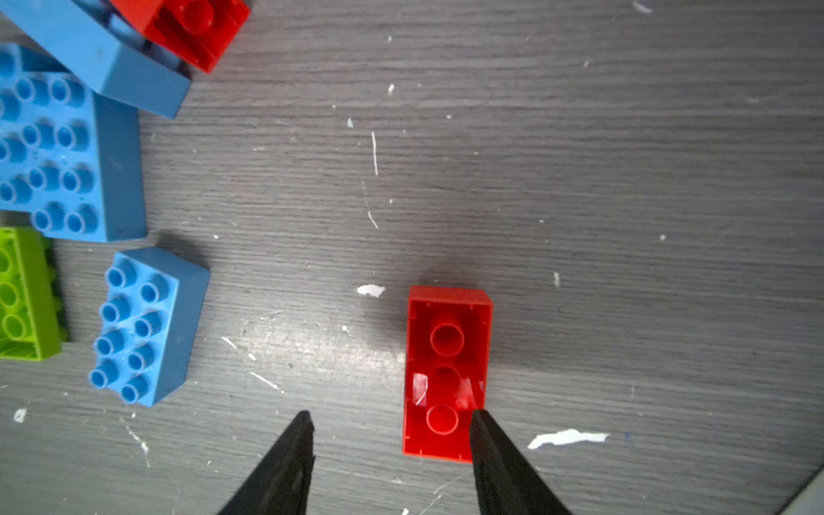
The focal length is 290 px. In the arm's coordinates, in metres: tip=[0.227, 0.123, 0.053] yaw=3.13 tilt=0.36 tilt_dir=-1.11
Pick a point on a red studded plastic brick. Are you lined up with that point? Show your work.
Red studded plastic brick: at (450, 313)
Going straight down, the gripper lands at: (401, 381)
Error right in the picture ≈ 0.019 m
Error up in the picture ≈ 0.027 m
Picture right, in the arm's axes = (cos(yaw), sin(yaw)) = (cos(3.13), sin(3.13)) = (-1.000, 0.012)
Picture up, in the arm's axes = (-sin(yaw), cos(yaw)) = (-0.012, -1.000)
Move = error right × picture right + error up × picture up = 0.019 × (-1.000, 0.012) + 0.027 × (-0.012, -1.000) = (-0.019, -0.027) m
Target = tip + move = (0.227, 0.123) + (-0.019, -0.027) = (0.208, 0.096) m
Distance to move = √((-0.019)² + (-0.027)²) = 0.033 m
Lined up (within 0.02 m)? 0.033 ≥ 0.02, so no
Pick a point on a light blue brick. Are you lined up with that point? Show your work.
Light blue brick: at (70, 134)
Going straight down, the gripper lands at: (401, 381)
Error right in the picture ≈ -0.136 m
Error up in the picture ≈ 0.095 m
Picture right, in the arm's axes = (cos(yaw), sin(yaw)) = (cos(3.13), sin(3.13)) = (-1.000, 0.012)
Picture up, in the arm's axes = (-sin(yaw), cos(yaw)) = (-0.012, -1.000)
Move = error right × picture right + error up × picture up = -0.136 × (-1.000, 0.012) + 0.095 × (-0.012, -1.000) = (0.135, -0.097) m
Target = tip + move = (0.227, 0.123) + (0.135, -0.097) = (0.362, 0.026) m
Distance to move = √(0.135² + (-0.097)²) = 0.166 m
Lined up (within 0.02 m)? 0.166 ≥ 0.02, so no
